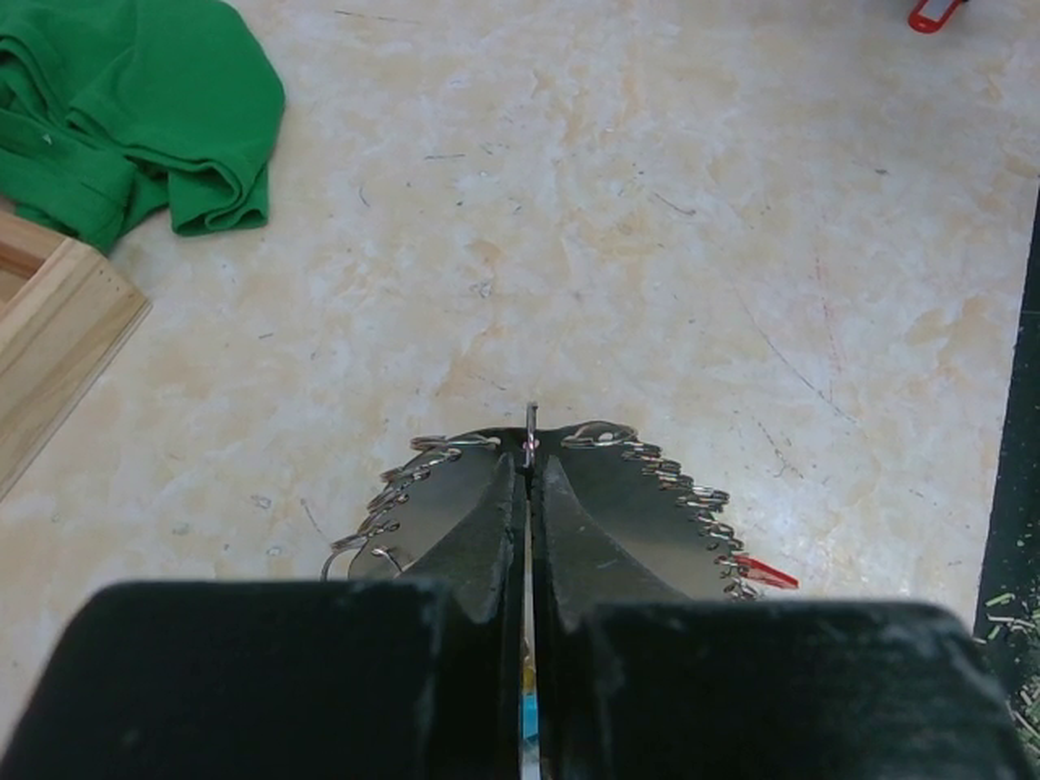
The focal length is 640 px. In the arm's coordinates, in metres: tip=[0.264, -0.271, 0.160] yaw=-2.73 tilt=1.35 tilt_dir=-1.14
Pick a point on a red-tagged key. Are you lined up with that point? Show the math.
Red-tagged key: pixel (782, 577)
Where the gripper would land if it went straight down: (562, 587)
Gap right in the image ~ 0.095 m
Gap up in the image ~ 0.004 m
Image right, in the arm's axes = (cos(yaw), sin(yaw)) = (cos(-2.73), sin(-2.73)) = (-0.916, -0.400)
Image up, in the arm's axes = (-sin(yaw), cos(yaw)) = (0.400, -0.916)
Move = gap right * image right + gap up * image up = 0.095 * (-0.916, -0.400) + 0.004 * (0.400, -0.916) = (-0.085, -0.042) m
Target = tip + move = (0.264, -0.271) + (-0.085, -0.042) = (0.179, -0.313) m
Distance to move = sqrt((-0.085)**2 + (-0.042)**2) = 0.095 m
Lined up (within 0.02 m)? 0.095 >= 0.02, so no
